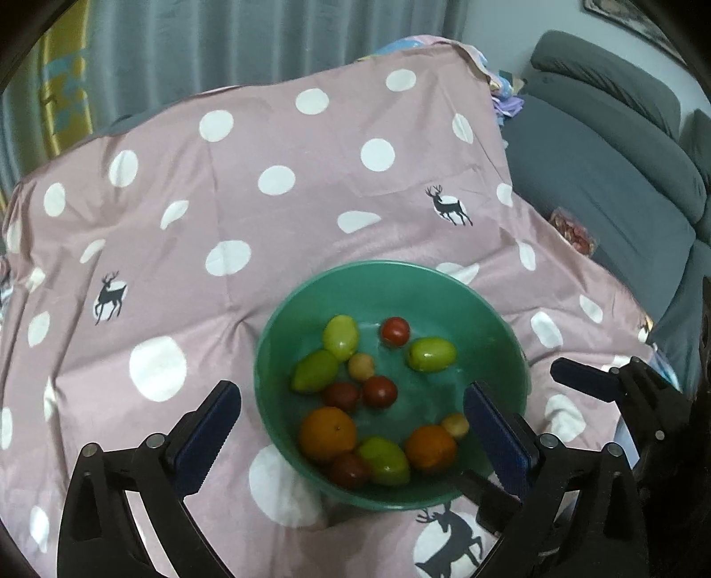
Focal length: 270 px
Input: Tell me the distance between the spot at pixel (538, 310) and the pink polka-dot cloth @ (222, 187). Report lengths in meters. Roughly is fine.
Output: 0.57 m
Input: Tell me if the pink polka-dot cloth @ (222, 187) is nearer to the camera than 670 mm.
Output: yes
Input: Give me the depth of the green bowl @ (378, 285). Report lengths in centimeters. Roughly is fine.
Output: 26 cm
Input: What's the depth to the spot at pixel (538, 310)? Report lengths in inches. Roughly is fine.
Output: 14 in
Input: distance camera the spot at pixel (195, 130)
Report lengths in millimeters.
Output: 380 mm
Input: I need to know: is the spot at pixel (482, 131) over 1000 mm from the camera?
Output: no
